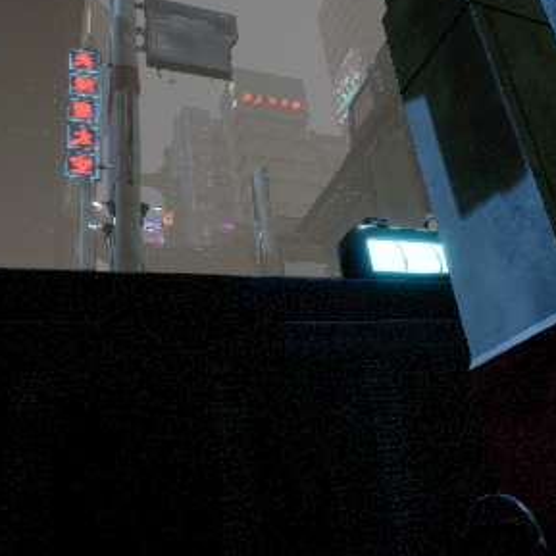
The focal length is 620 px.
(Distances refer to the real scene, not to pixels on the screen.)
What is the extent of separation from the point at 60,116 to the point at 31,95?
3.46 metres

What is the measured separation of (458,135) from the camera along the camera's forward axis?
3.19 m

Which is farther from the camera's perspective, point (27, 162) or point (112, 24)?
point (27, 162)

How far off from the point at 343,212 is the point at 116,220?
56.8 feet

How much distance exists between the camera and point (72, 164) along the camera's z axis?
1946cm

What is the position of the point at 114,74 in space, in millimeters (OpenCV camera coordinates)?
(-5315, -6871, 20872)

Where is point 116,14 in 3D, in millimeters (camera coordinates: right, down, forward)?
(-5579, -9391, 22030)

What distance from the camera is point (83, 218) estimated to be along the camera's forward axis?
116 ft

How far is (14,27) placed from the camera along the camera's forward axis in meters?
35.2

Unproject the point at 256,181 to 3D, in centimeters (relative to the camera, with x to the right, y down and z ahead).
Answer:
(-121, -656, 4097)

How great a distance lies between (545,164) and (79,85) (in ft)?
67.2

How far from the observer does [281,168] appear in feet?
234

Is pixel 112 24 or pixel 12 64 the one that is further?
pixel 12 64

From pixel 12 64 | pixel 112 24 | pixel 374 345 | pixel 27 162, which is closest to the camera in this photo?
pixel 374 345

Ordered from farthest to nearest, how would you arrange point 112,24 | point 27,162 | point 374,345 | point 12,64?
point 27,162
point 12,64
point 112,24
point 374,345

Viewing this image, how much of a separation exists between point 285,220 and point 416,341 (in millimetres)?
36301

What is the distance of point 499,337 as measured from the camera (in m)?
2.86

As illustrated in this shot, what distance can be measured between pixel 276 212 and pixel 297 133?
11964 millimetres

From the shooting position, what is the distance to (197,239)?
213 ft

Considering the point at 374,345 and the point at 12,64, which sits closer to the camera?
the point at 374,345

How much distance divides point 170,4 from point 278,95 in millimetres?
52212

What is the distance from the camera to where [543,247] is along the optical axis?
2597 millimetres

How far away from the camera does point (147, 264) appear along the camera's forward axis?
56650mm
